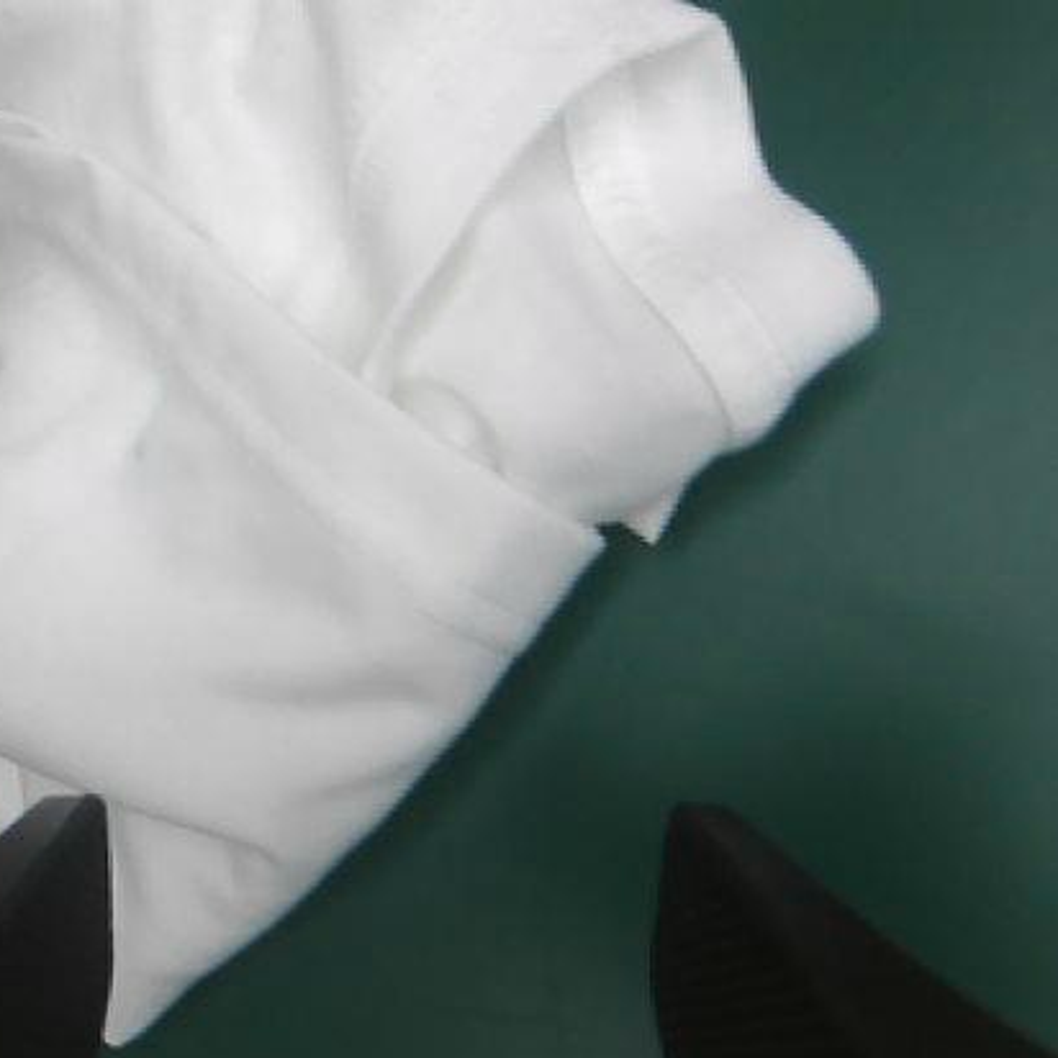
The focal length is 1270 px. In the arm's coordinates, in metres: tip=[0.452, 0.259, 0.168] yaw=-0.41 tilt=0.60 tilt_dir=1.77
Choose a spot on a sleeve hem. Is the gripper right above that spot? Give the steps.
Sleeve hem: pixel (748, 268)
Going straight down, the gripper lands at: (561, 826)
Error right in the picture ≈ 0.030 m
Error up in the picture ≈ 0.079 m
Picture right, in the arm's axes = (cos(yaw), sin(yaw)) = (cos(-0.41), sin(-0.41)) = (0.917, -0.399)
Picture up, in the arm's axes = (-sin(yaw), cos(yaw)) = (0.399, 0.917)
Move = error right · picture right + error up · picture up = 0.030 · (0.917, -0.399) + 0.079 · (0.399, 0.917) = (0.059, 0.060) m
New position = tip + move = (0.452, 0.259) + (0.059, 0.060) = (0.511, 0.319) m
Length of the move = √(0.059² + 0.060²) = 0.084 m
Lined up (within 0.02 m)? 0.084 ≥ 0.02, so no
